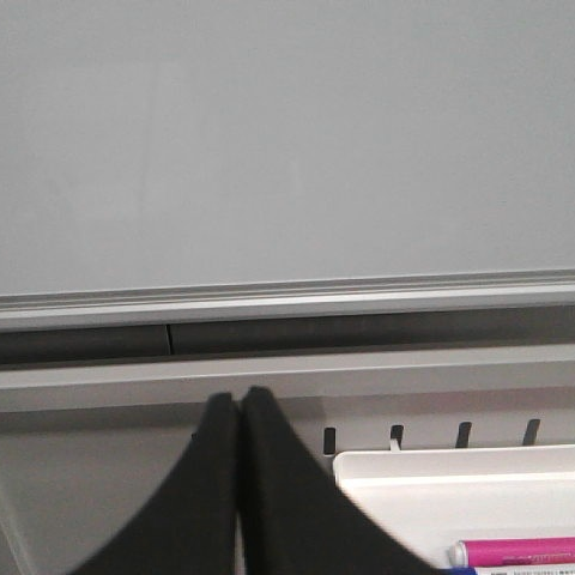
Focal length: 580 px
* **the board at x=238, y=132 from gripper fingertips:** 17 centimetres
* **the pink marker at x=537, y=554 depth (from camera):** 33 centimetres
* **fingertips to the white tray at x=454, y=480:** Right: 13 centimetres; down: 18 centimetres; forward: 20 centimetres
* **jaw alignment to the pink marker at x=537, y=554:** Right: 16 centimetres; down: 19 centimetres
